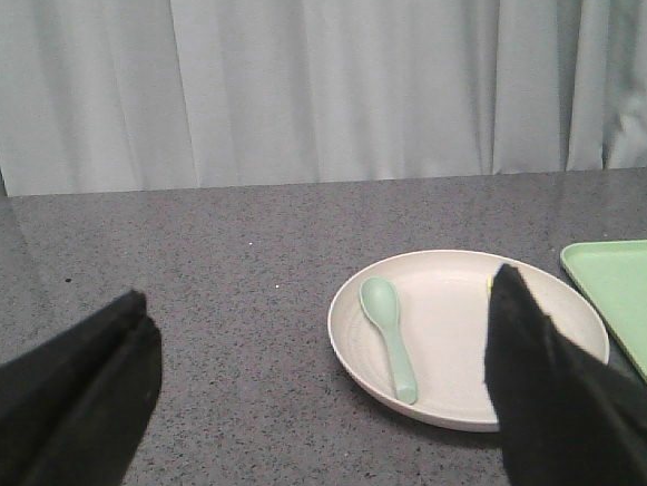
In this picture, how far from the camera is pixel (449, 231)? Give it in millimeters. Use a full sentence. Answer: The z-distance from the camera to pixel (449, 231) is 658 millimeters.
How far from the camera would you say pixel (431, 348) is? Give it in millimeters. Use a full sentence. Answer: Pixel (431, 348) sits 475 millimeters from the camera.
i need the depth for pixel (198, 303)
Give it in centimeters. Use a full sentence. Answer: In this image, the depth of pixel (198, 303) is roughly 55.8 centimeters.
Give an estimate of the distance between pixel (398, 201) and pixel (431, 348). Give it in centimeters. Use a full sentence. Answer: Going straight from pixel (398, 201) to pixel (431, 348) covers 30.6 centimeters.
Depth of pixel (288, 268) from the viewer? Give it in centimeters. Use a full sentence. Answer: Pixel (288, 268) has a depth from the camera of 60.7 centimeters.
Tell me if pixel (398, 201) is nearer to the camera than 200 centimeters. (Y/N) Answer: Y
